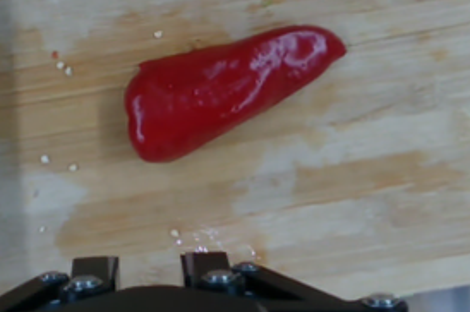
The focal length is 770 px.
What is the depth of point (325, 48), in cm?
42.2
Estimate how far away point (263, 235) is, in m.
0.433
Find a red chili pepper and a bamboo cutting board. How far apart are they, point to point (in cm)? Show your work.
Red chili pepper: at (199, 90), depth ≈ 41.3 cm
Bamboo cutting board: at (398, 184), depth ≈ 43.1 cm
Offset in the image plane ≈ 12.3 cm
Depth offset = 43.1 - 41.3 = 1.8 cm
Distance = sqrt(offset in the image plane^2 + depth offset^2) = sqrt(12.3^2 + 1.8^2) = 12.4 cm
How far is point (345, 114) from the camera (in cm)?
43.1
